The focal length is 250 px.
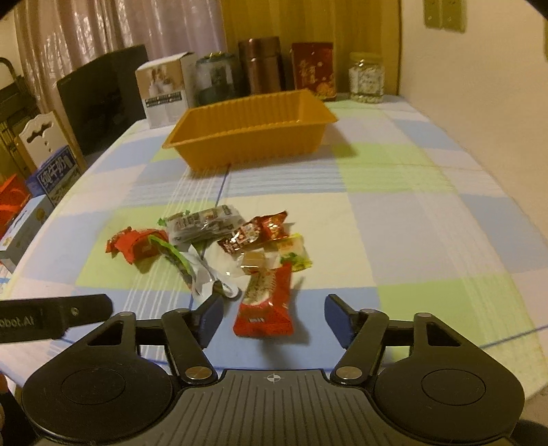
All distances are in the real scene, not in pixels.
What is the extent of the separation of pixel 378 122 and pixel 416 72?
253mm

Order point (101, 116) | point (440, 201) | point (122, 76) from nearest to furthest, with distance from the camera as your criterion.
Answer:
point (440, 201) → point (122, 76) → point (101, 116)

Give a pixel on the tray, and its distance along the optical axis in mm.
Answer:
(250, 137), 365 mm

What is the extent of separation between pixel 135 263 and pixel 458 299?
35.6 cm

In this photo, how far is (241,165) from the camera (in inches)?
16.04

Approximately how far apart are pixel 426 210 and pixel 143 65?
738 mm

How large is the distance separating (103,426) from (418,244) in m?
0.296

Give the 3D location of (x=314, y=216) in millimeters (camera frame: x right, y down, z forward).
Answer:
(49, -25, 301)

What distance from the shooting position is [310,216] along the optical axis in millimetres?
302

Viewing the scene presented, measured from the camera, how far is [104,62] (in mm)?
599

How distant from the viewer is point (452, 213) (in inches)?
10.96

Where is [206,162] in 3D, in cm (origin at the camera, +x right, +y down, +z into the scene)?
(-11.0, -12.4, 40.0)

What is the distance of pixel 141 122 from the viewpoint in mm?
699

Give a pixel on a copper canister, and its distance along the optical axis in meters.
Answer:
(260, 65), 0.539 meters

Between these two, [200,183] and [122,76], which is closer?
[200,183]

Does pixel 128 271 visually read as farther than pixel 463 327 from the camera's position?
Yes

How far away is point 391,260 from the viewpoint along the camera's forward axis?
242mm

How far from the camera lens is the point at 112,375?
0.049 meters

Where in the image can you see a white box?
[164,90]

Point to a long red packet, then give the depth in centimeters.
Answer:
(265, 305), 19.0 centimeters

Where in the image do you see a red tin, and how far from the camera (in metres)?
(313, 72), 0.557 metres

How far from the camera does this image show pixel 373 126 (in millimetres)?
485
